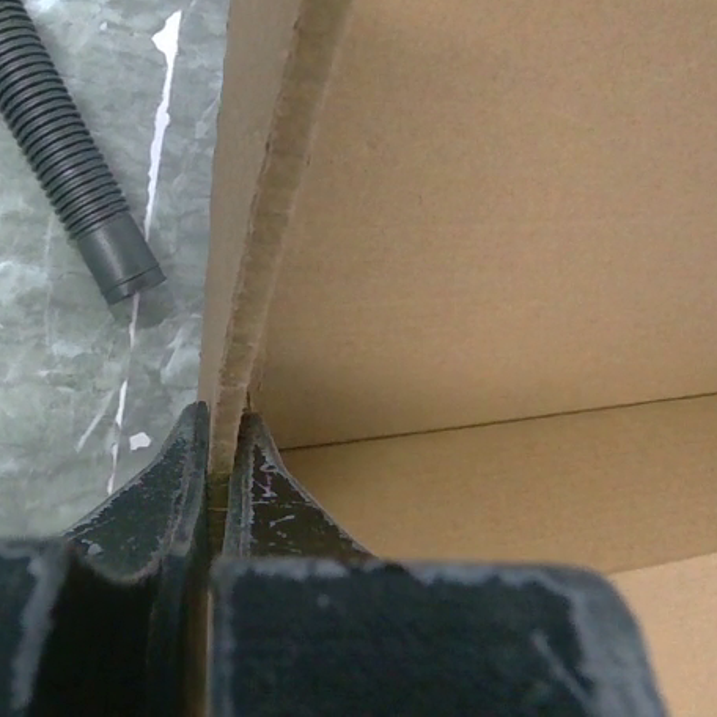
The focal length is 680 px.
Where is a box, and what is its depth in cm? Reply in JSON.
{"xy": [568, 304], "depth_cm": 19.5}
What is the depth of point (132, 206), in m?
0.263
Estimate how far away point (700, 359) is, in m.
0.231
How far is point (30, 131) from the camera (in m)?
0.233
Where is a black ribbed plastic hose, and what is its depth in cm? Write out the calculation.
Pixel: (106, 236)
Edges: (15, 136), (74, 106)
Size in pixels = √((74 - 15)² + (136 - 106)²) = 66 px
True size ≈ 2.3 cm
Depth = focal length × true size / size in pixels = 680 × 2.3 / 66 = 23.7 cm
